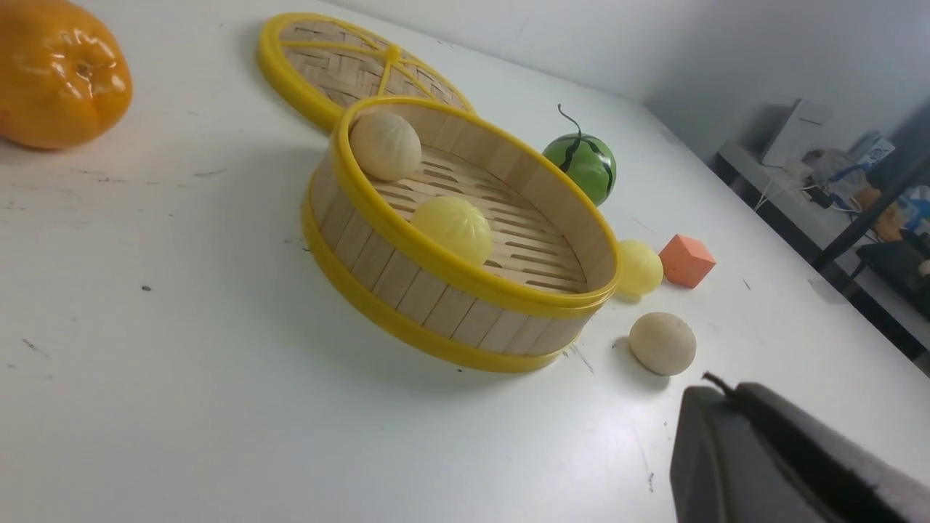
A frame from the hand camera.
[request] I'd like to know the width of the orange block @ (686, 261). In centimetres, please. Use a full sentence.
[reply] To fit around the orange block @ (686, 261), the fingers should spread 4.5 cm.
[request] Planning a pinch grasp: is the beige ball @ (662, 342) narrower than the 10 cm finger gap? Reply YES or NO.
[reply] YES
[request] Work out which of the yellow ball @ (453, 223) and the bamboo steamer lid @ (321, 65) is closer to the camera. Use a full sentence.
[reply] Comparing the yellow ball @ (453, 223) with the bamboo steamer lid @ (321, 65), the nearer to the camera is the yellow ball.
